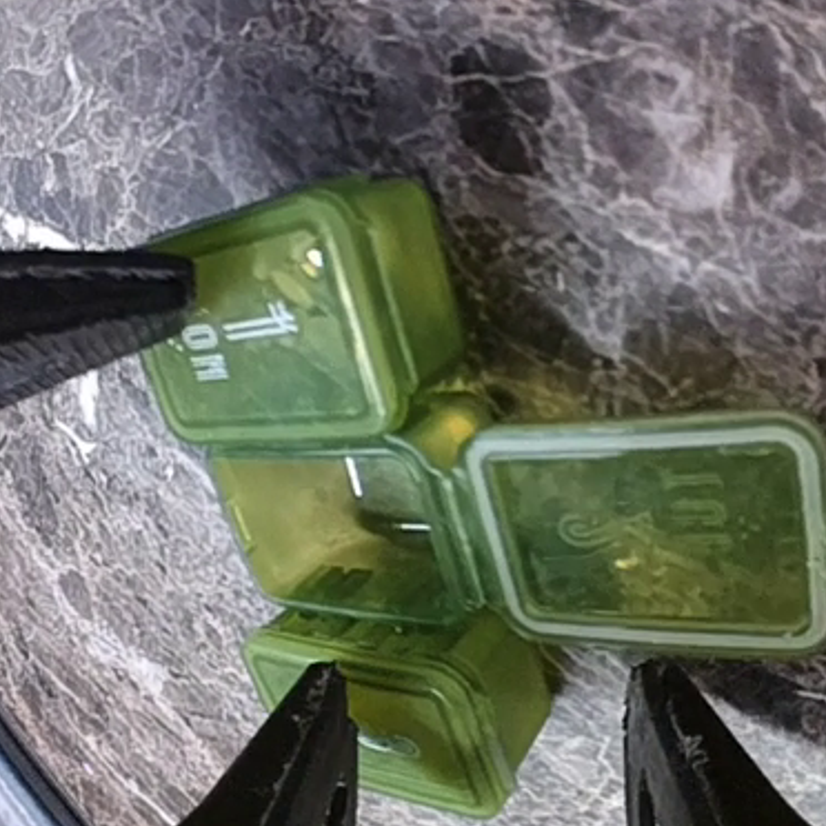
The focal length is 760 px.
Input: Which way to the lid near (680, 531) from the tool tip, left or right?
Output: right
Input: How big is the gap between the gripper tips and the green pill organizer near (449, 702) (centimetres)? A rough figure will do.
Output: 1
